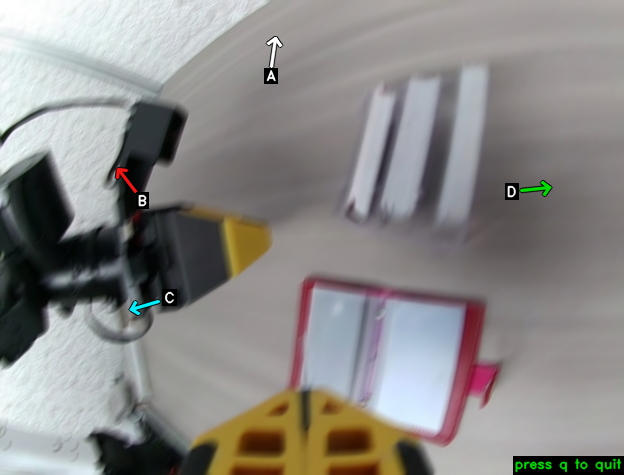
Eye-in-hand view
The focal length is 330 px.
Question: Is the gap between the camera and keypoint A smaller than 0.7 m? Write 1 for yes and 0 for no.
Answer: 1

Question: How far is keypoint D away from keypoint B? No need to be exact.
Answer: ~0.30 m.

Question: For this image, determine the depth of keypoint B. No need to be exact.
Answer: ~0.20 m.

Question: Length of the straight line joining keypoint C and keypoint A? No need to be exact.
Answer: ~0.39 m.

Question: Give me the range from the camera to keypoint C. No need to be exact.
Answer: ~0.18 m.

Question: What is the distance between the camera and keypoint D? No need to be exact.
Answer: ~0.17 m.

